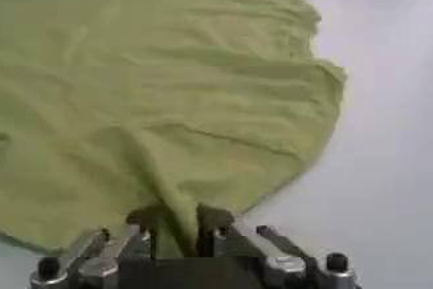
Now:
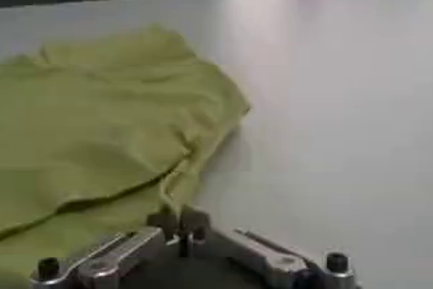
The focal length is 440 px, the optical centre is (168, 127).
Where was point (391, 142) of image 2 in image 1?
[354, 110]
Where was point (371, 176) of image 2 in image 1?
[330, 136]
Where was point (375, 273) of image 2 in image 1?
[319, 216]
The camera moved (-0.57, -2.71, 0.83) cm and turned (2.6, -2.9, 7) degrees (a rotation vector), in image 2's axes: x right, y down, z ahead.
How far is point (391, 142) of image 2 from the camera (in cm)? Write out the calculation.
Match in image 1: (354, 110)
Lens distortion: small
Without the rotation = (354, 110) rotated by (-2.6, 2.9, -7) degrees = (378, 105)
Shift in y = 105 - 142 = -37 px
Pixels from centre = 105 - 127 = -22 px
Depth = (focal length · move down - pixels from centre · move ahead) / shift = (440 · (-2.71) - (-22) · 0.83) / (-37) = (-1192.4 - (-18.26)) / (-37) = -1174.14 / (-37) = 31.7 cm
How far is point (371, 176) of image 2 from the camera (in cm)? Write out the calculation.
Match in image 1: (330, 136)
Lens distortion: small
Without the rotation = (330, 136) rotated by (-2.6, 2.9, -7) degrees = (357, 135)
Shift in y = 135 - 176 = -41 px
Pixels from centre = 135 - 127 = 8 px
Depth = (focal length · move down - pixels from centre · move ahead) / shift = (440 · (-2.71) - 8 · 0.83) / (-41) = (-1192.4 - 6.64) / (-41) = -1199.04 / (-41) = 29.2 cm
